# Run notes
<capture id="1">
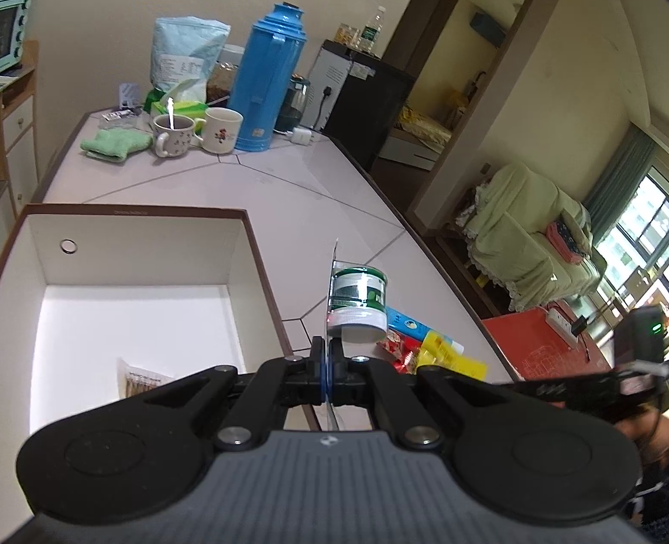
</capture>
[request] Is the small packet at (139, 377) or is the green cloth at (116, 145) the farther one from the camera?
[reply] green cloth
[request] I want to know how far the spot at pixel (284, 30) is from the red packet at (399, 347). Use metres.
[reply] 0.637
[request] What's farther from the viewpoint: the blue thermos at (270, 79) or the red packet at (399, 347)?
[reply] blue thermos
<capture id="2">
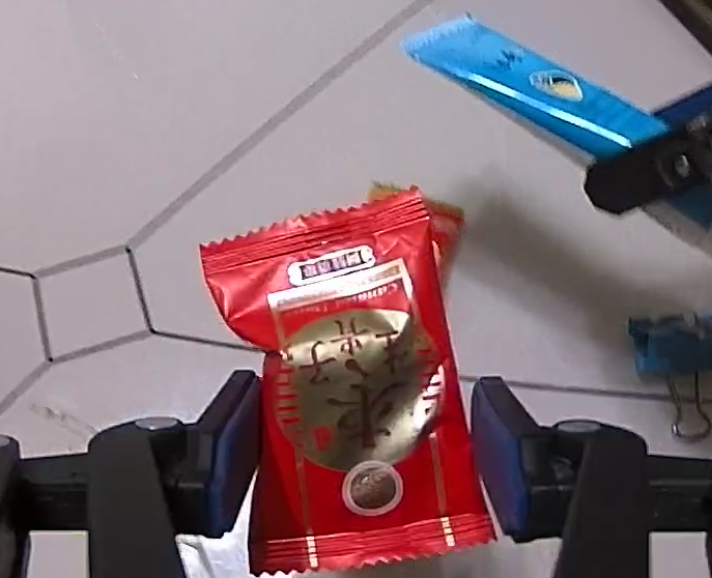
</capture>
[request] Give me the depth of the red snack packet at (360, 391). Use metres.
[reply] 0.140
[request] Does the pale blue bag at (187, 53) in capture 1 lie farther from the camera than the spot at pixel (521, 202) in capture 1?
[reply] Nope
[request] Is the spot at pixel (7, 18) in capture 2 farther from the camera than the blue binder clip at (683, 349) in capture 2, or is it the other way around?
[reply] spot at pixel (7, 18) in capture 2
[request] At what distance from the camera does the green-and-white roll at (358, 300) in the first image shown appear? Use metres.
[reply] 0.143
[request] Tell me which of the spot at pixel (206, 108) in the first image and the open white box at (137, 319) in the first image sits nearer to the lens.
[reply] open white box at (137, 319) in the first image
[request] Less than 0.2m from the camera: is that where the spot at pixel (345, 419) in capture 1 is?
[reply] Nope
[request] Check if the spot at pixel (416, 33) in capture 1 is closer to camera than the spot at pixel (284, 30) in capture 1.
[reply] Nope
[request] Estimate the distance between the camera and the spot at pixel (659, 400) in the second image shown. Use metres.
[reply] 0.294
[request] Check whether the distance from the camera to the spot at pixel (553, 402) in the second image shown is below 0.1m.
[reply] Nope
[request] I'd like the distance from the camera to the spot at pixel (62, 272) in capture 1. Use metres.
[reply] 0.268
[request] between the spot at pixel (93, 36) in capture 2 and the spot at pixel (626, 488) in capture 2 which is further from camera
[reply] spot at pixel (93, 36) in capture 2
